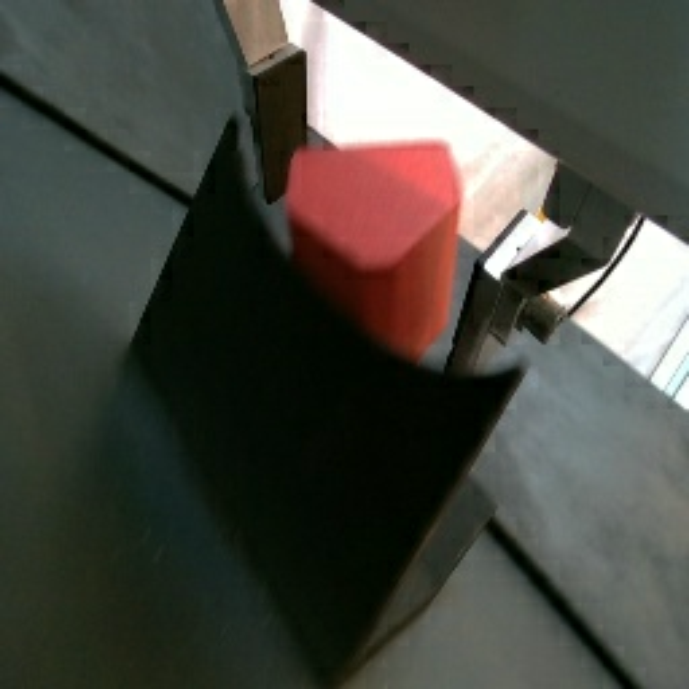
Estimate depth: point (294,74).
Roughly 136 millimetres.
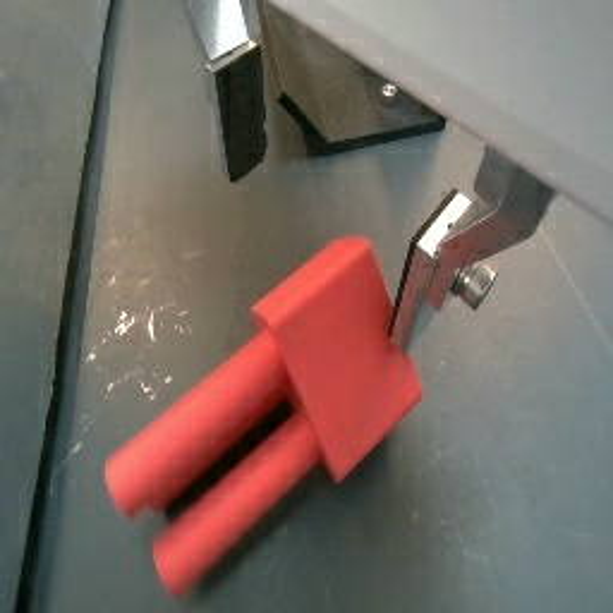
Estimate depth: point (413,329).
Roughly 131 millimetres.
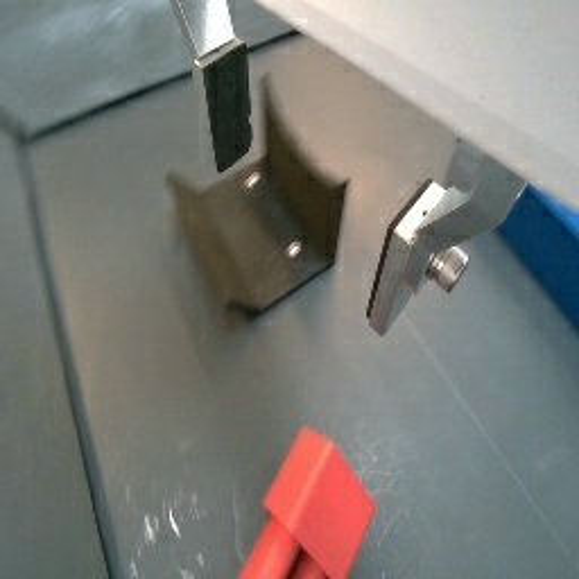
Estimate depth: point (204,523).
Roughly 227 millimetres.
